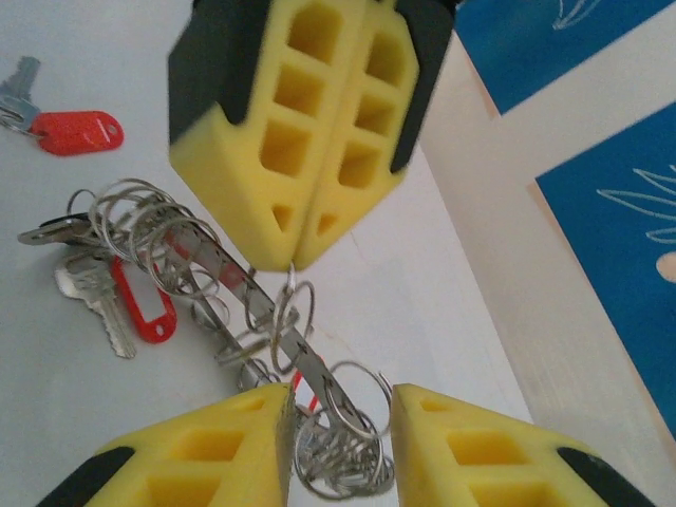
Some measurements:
Which way should the camera pan to push the red tag near x=76, y=132 out of the frame as quickly as possible: left or right? right
Are both of these false from the camera's view: 'the red tag near x=76, y=132 is right of the gripper' and 'the gripper is left of the red tag near x=76, y=132'? yes
If the camera pans right, will the red-tagged key near x=158, y=330 drift toward the middle of the frame? no
